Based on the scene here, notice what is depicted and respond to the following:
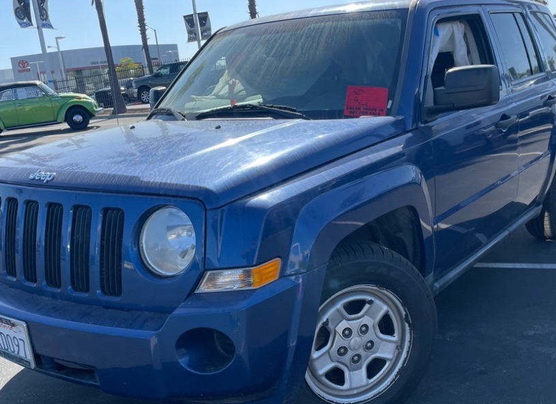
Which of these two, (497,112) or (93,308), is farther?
(497,112)

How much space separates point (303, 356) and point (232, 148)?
2.96 feet

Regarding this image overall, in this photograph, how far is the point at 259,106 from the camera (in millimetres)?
3571

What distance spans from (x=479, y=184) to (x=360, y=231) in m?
1.08

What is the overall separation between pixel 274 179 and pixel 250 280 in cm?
41

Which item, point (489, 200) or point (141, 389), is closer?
point (141, 389)

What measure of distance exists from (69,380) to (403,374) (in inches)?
55.5

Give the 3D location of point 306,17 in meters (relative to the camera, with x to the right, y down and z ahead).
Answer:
(0.16, -1.07, 3.98)

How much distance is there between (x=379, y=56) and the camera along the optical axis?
3501 millimetres

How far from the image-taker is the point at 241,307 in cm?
231

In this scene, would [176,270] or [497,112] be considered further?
[497,112]

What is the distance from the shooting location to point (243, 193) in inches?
96.2

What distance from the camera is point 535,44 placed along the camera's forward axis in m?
4.97

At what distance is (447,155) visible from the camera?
346cm

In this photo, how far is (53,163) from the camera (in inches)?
118

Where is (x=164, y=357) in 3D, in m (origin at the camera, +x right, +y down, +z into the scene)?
(-0.39, 0.54, 2.36)

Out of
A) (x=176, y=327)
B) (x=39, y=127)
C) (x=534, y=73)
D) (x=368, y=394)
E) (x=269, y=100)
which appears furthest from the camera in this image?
(x=39, y=127)

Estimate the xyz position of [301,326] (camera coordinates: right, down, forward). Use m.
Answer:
(0.09, 0.46, 2.49)

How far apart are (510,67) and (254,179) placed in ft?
8.41

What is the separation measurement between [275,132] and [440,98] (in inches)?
34.1

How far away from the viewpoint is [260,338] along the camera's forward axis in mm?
2358

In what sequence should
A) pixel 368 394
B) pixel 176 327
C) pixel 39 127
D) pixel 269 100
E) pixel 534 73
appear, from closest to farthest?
pixel 176 327 < pixel 368 394 < pixel 269 100 < pixel 534 73 < pixel 39 127

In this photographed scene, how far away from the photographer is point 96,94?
31169 millimetres
